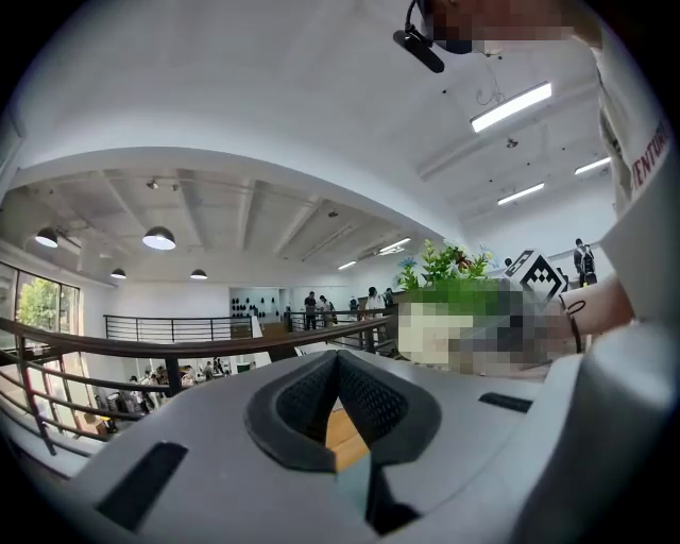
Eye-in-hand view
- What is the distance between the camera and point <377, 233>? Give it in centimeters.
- It's roughly 543.2 cm from the lens.
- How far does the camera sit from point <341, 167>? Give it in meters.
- 1.379 m from the camera.
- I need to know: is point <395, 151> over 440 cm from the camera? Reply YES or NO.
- NO
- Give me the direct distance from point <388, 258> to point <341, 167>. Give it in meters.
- Straight line: 5.404 m.
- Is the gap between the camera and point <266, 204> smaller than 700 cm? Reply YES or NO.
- YES
